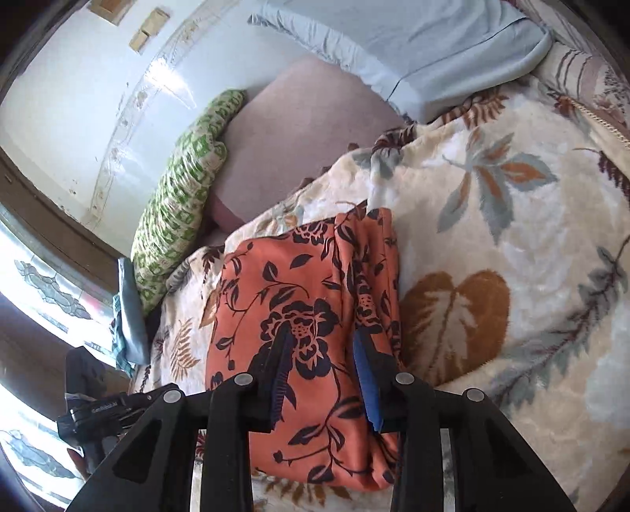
Q: Is pixel x=444, y=345 at less than 0.33 m from the camera? (yes/no)
A: yes
Q: Is pixel x=288, y=166 at less than 1.1 m from the camera? (yes/no)
A: yes
Q: Is pixel x=163, y=319 at less than 0.43 m from the camera? (yes/no)
A: no
Q: Is pixel x=393, y=271 at less than 0.46 m from the camera? (yes/no)
A: yes
Q: Is pixel x=250, y=195 at less than 1 m from the camera? (yes/no)
A: yes
Q: Is pixel x=264, y=117 at less than 1 m from the camera? (yes/no)
A: yes
Q: What is the depth value of pixel x=422, y=172?
A: Looks like 0.266 m.
Q: Please give distance of pixel x=250, y=195 from pixel x=264, y=117.
A: Somewhere around 0.179 m.
